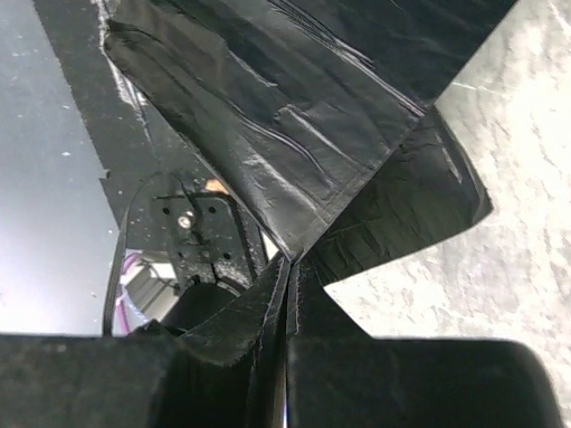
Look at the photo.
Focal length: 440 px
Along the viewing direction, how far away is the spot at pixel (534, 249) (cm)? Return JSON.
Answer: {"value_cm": 26.3}
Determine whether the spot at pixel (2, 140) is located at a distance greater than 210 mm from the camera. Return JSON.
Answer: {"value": true}
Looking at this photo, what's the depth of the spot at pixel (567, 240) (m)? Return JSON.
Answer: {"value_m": 0.253}
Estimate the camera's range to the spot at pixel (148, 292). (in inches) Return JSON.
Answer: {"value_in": 15.6}
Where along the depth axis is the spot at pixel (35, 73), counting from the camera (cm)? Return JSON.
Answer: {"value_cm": 31.6}
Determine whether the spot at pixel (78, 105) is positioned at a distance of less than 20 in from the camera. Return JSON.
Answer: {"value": true}
